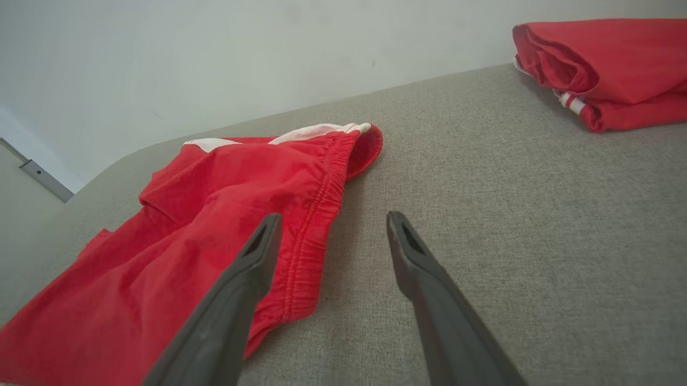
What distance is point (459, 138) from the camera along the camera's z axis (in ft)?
0.735

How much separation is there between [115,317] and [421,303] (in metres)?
0.213

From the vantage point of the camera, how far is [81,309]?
0.188 m

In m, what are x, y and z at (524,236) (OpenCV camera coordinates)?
(0.104, 0.026, 0.148)

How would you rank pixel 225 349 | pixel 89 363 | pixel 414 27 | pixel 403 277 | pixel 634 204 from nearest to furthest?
pixel 225 349 < pixel 403 277 < pixel 634 204 < pixel 89 363 < pixel 414 27

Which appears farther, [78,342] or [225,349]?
[78,342]

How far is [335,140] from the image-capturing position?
203 mm

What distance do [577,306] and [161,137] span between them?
883 mm

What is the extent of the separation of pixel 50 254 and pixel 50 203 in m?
0.843

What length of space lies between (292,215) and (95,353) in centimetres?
16.7

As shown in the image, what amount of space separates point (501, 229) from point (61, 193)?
4.330 ft

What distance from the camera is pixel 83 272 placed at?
212 millimetres

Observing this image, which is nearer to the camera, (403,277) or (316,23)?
(403,277)

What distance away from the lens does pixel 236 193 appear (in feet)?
0.541

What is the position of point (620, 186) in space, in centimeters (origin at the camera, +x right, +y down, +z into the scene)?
(16.7, -0.3, 15.0)

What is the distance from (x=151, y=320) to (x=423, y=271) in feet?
0.506

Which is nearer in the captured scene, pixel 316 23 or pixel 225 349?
pixel 225 349

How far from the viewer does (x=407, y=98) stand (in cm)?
32.0

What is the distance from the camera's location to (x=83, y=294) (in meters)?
0.195

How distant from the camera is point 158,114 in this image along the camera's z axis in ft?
2.210

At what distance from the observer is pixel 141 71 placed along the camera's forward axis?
1.957 ft

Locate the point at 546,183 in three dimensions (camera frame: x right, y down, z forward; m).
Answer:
(0.132, -0.005, 0.167)

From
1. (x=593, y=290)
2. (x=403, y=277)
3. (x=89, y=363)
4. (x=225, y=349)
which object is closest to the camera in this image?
(x=225, y=349)
